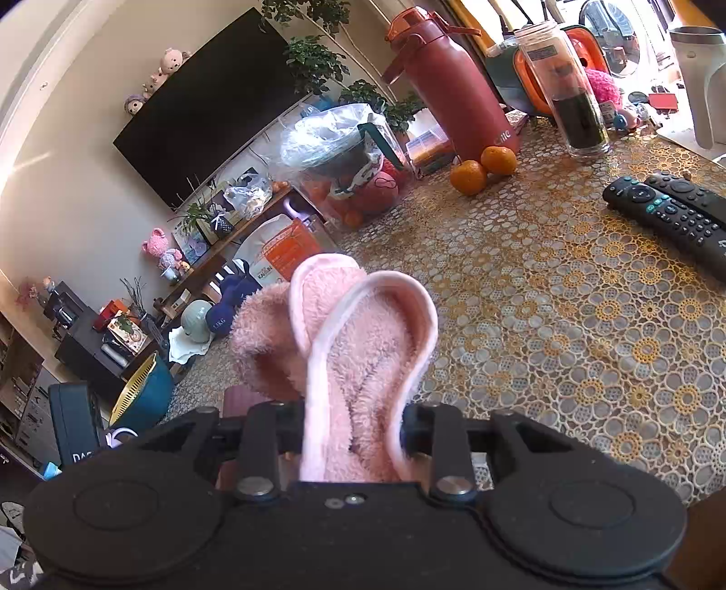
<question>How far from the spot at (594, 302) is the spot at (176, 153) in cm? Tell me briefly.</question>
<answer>~210.4 cm</answer>
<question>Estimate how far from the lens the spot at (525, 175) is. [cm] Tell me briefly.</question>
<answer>Its depth is about 37.4 cm.</answer>
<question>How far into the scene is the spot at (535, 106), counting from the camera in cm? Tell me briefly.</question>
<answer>I'd say 40.1 cm.</answer>
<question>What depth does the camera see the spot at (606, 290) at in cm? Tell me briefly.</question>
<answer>About 20.0 cm.</answer>
